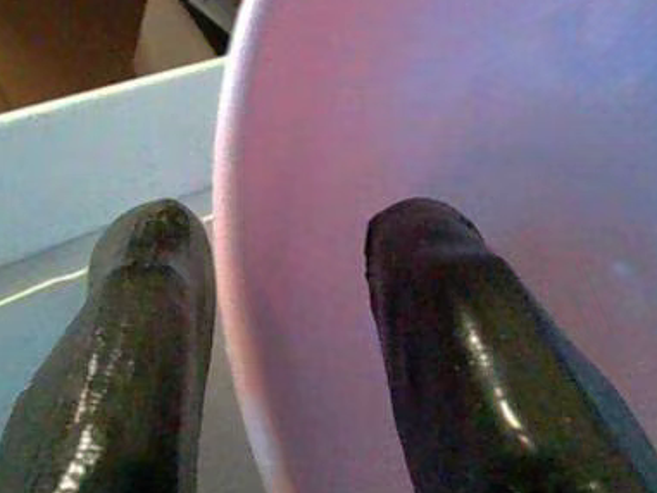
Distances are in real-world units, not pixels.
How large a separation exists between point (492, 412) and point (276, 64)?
51 mm

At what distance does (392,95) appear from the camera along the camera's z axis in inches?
4.60

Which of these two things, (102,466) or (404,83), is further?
(404,83)

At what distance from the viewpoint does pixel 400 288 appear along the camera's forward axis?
80 mm

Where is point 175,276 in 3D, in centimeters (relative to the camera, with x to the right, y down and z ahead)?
(-1.7, 0.3, 7.5)

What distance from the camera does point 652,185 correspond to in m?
0.15

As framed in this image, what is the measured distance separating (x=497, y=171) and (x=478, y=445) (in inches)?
3.18

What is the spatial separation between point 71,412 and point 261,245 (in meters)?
0.04

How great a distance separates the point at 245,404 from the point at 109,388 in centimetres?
2.3

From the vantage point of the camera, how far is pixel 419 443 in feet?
0.25

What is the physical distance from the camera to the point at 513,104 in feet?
0.45

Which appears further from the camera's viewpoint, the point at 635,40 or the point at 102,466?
the point at 635,40

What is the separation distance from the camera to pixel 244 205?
0.09m

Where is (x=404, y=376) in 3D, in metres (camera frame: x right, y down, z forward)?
(0.008, 0.014, 0.079)

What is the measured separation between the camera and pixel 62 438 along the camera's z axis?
2.25 inches

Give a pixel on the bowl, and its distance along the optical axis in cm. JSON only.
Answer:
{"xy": [521, 42], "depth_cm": 13.3}

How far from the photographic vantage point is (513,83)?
0.14 metres
